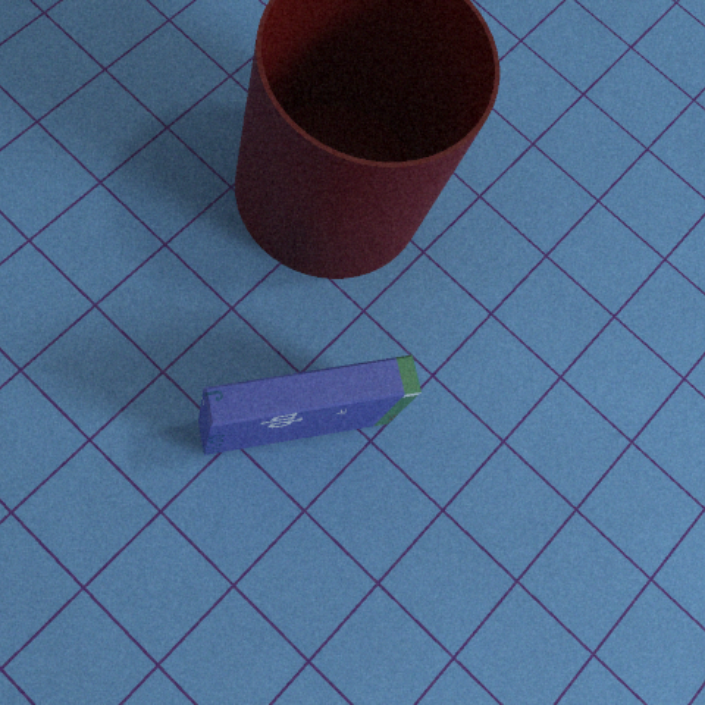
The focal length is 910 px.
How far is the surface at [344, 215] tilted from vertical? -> 0 degrees
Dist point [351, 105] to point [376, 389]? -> 5 inches
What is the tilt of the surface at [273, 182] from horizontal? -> 90 degrees
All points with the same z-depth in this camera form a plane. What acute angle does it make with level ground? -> 21 degrees
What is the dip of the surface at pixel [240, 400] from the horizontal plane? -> 0 degrees
